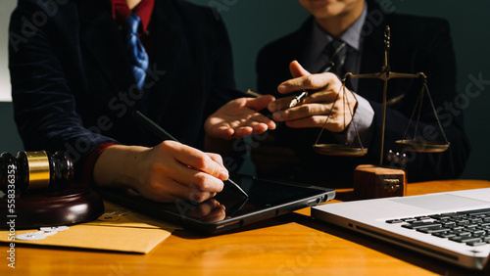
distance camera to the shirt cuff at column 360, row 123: 97.0 centimetres
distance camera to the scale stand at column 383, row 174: 81.0 centimetres
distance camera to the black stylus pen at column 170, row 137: 79.4 centimetres
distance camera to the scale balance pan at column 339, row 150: 81.1 centimetres
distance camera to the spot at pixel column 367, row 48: 128.0 centimetres
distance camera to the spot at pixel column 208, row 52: 125.0 centimetres
